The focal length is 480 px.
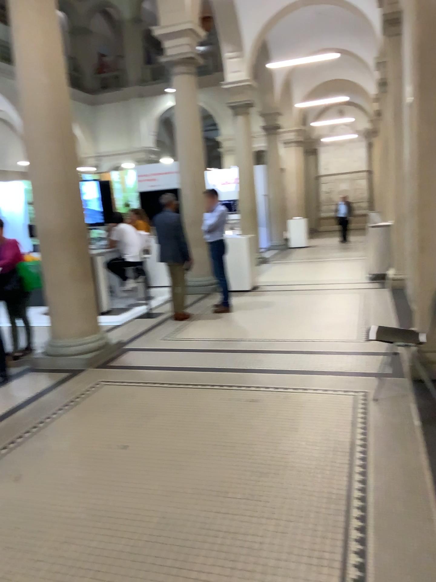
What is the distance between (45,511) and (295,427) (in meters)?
1.63

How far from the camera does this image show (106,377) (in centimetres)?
455

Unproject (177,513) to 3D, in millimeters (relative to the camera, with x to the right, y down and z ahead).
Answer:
(-211, 1133, 2430)

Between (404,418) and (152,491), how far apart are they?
1.75m

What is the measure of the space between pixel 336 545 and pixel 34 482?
1.77m

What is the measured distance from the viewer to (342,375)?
4.20 meters

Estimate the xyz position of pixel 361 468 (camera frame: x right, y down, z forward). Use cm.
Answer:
(80, 100, 270)

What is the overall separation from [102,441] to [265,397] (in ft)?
4.29

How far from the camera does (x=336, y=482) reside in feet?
8.49

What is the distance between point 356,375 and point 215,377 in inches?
49.1

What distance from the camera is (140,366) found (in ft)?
15.9

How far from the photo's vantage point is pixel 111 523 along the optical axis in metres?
2.41

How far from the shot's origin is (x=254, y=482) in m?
2.65

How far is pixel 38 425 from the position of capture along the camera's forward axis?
362 cm

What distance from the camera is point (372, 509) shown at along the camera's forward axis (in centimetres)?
234

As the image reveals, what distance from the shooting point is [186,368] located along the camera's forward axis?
4.71 meters

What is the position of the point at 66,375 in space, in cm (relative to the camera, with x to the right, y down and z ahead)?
(-149, 84, 470)
